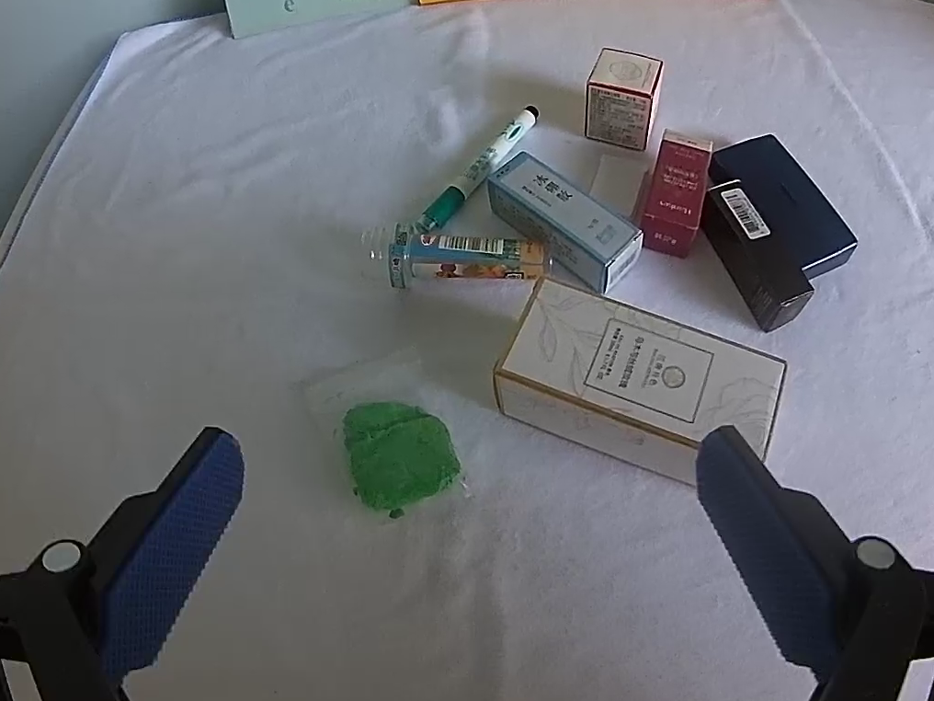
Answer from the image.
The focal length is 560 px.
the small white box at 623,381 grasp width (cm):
5.7
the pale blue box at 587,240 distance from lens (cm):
25.6
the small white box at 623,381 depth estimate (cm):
19.7
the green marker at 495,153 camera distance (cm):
30.8
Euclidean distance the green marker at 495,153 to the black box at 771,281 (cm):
16.2
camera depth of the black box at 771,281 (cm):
23.8
